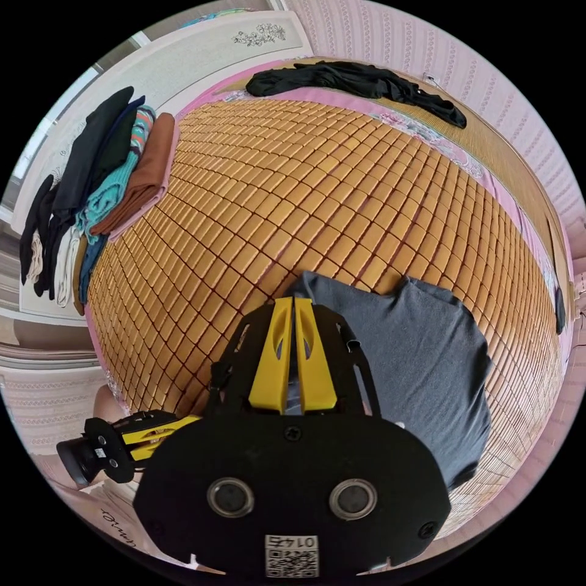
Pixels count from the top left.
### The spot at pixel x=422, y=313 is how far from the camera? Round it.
16 cm

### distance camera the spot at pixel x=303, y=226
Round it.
21 cm

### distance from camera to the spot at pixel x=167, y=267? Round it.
23 cm

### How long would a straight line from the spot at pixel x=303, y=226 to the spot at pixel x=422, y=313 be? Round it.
18 cm

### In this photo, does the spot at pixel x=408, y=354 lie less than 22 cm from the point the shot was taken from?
yes

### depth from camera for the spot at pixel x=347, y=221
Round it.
20 cm

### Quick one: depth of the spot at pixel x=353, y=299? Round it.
18 cm

